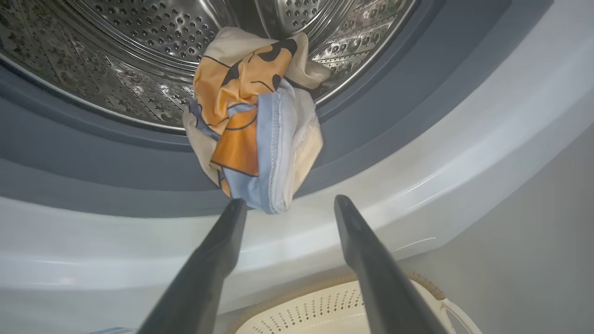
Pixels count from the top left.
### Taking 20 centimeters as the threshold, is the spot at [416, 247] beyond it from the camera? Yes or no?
Yes

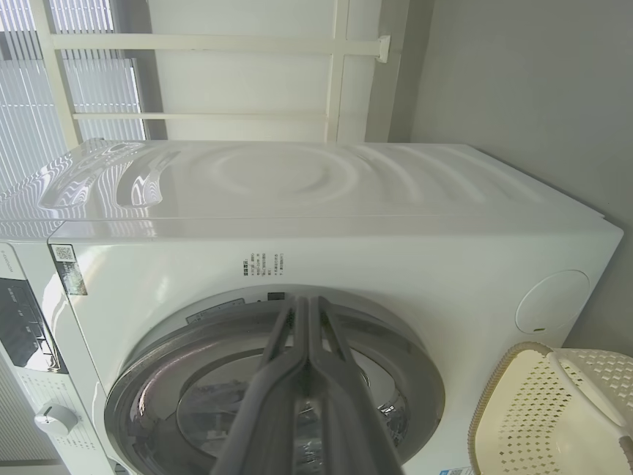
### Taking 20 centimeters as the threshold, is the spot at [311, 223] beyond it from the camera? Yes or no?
Yes

